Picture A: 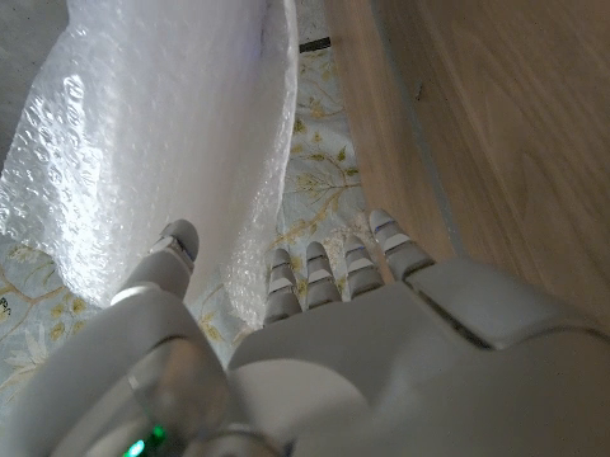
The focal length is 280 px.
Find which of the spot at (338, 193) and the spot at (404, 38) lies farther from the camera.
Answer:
The spot at (338, 193).
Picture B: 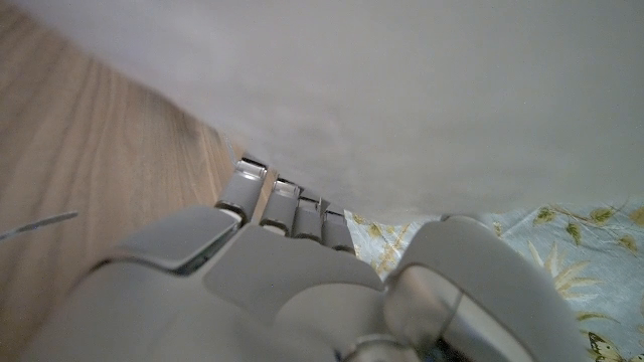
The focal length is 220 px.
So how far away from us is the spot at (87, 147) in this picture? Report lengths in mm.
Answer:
Approximately 104 mm.
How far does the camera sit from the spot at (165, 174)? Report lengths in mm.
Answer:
Approximately 144 mm.
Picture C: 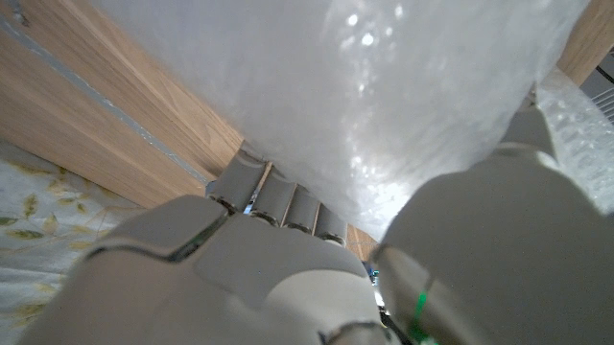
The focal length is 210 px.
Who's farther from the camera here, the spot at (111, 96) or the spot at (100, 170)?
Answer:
The spot at (100, 170).
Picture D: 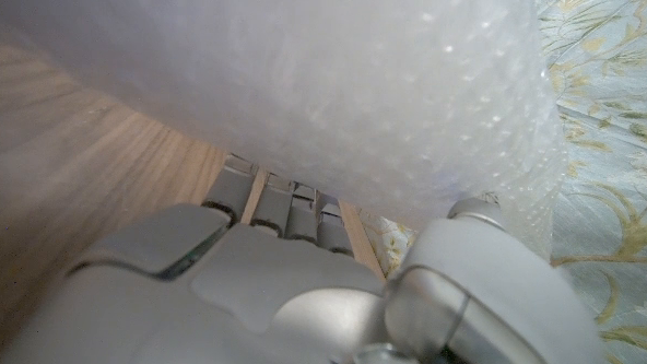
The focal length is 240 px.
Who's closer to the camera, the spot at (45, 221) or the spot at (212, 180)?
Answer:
The spot at (45, 221).
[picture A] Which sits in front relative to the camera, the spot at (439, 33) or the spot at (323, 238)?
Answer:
The spot at (439, 33).
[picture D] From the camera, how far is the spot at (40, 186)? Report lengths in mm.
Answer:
Approximately 100 mm.
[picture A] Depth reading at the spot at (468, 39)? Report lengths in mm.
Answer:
Approximately 232 mm.
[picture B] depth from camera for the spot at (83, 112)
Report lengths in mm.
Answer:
Approximately 114 mm.
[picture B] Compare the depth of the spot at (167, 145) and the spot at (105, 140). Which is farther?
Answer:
The spot at (167, 145).
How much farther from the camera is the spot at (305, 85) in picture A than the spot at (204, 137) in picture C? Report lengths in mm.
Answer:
478 mm.
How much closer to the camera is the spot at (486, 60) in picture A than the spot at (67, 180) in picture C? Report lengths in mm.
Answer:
175 mm.
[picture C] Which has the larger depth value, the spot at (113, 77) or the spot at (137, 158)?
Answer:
The spot at (137, 158).
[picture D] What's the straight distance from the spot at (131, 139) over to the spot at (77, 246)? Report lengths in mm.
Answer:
Approximately 79 mm.
